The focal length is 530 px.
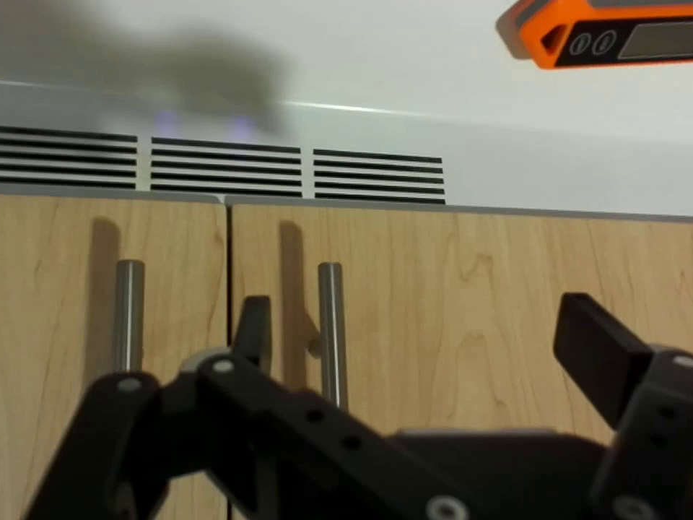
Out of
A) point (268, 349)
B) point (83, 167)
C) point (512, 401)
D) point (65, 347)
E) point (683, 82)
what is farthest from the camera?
point (683, 82)

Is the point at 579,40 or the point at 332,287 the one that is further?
the point at 579,40

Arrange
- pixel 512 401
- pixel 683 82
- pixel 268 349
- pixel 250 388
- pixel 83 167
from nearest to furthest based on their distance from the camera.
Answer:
pixel 250 388 < pixel 268 349 < pixel 83 167 < pixel 512 401 < pixel 683 82

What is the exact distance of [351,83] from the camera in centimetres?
30.3

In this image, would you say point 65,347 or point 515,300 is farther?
point 515,300

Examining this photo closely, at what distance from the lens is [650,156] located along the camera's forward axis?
1.259ft

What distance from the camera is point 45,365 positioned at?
0.764 ft

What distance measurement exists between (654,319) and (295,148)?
247mm

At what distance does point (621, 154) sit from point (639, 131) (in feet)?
0.07

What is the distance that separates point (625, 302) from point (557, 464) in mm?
284

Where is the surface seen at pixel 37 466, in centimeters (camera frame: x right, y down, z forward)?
(-13.5, 9.0, 22.4)

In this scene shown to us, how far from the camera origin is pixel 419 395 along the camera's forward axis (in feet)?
0.94

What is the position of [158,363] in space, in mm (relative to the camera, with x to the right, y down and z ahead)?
(-90, 50, 249)

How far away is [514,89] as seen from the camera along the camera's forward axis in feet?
1.07

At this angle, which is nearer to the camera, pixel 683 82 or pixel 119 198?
pixel 119 198

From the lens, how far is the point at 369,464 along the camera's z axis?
3.12 inches

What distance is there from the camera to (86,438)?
0.09 meters

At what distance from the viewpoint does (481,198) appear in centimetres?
33.5

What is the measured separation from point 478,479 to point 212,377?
0.06 metres

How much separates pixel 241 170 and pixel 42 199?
0.10 metres

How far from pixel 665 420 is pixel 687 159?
14.51 inches

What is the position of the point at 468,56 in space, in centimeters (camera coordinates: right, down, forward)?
(6.8, -11.4, 30.1)

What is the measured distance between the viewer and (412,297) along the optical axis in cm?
29.7
